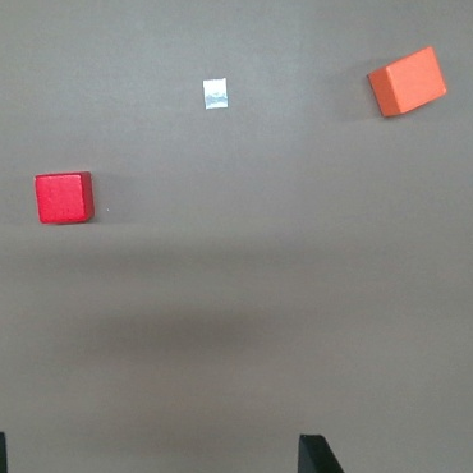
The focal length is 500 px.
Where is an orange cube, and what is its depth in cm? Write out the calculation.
Pixel: (407, 81)
Edge pixels: (398, 60), (418, 107)
Span in the image = sqrt((418 - 398)**2 + (107 - 60)**2) = 51 px
True span ~ 5.0 cm
Distance = focal length * true span / span in the image = 500 * 5.0 / 51 = 49.0 cm
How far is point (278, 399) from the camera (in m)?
0.607
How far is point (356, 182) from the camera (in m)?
0.552
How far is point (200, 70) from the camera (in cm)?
52.7
